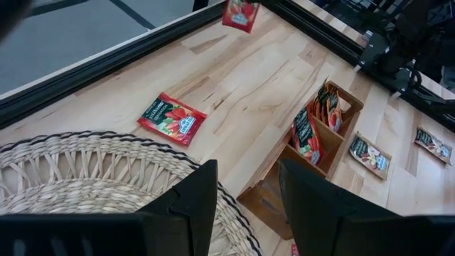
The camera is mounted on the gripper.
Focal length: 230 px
Q1. depth from camera for the red sachet at pixel <169, 118>
(in inches) No need to be exact.
A1. 13 inches

Q2. To grasp the red sachet at pixel <169, 118>, what opening width is needed? (in inches) No need to be exact.
A2. 3 inches

